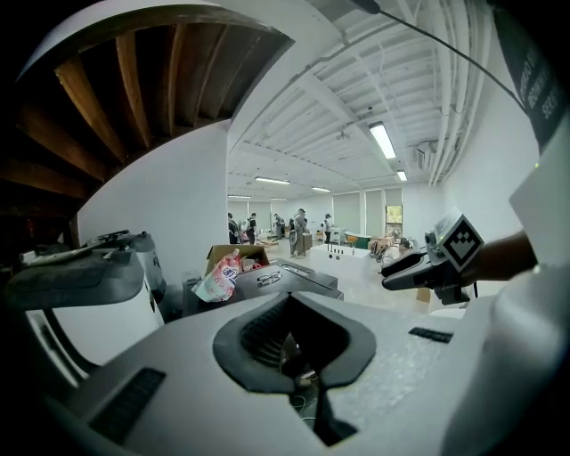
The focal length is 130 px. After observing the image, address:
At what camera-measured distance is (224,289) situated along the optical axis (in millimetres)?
498

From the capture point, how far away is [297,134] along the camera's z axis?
210.3 centimetres

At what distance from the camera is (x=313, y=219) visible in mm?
5577

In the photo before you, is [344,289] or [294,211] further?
[294,211]

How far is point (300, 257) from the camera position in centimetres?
447.9

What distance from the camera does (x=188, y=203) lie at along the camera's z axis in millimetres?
1308

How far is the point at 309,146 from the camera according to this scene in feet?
8.348

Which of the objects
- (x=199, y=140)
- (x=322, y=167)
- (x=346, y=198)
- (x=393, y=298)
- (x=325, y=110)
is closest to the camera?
(x=199, y=140)

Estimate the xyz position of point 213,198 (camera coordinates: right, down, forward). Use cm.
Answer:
(-89.2, -34.5, 150.7)

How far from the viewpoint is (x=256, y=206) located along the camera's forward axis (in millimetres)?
5788

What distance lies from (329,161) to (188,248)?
3582 mm

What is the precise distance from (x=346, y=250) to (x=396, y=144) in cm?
261.8

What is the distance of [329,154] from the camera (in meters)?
2.879

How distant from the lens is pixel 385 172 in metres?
3.530

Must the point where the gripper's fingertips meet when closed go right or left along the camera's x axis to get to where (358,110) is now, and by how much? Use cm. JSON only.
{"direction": "right", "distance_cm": 98.1}

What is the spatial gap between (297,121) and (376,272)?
12.040 ft

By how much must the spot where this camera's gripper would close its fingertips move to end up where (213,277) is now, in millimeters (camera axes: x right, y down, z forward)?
(-305, 154, 378)

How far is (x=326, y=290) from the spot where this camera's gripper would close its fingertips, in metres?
0.542

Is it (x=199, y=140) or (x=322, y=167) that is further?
(x=322, y=167)

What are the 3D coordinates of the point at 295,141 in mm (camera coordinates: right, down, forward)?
(166, -1655, 2357)

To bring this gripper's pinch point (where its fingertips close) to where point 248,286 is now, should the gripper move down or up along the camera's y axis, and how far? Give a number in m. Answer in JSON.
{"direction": "down", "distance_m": 0.244}

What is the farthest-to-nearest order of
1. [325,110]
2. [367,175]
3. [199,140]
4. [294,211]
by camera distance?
1. [294,211]
2. [367,175]
3. [325,110]
4. [199,140]

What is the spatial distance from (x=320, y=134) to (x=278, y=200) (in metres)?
4.034

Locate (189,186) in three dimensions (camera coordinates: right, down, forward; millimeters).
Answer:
(-1098, -450, 1297)

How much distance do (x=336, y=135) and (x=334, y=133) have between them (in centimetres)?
8.5

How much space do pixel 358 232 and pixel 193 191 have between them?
522.3 centimetres

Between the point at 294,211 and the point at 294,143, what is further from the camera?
the point at 294,211
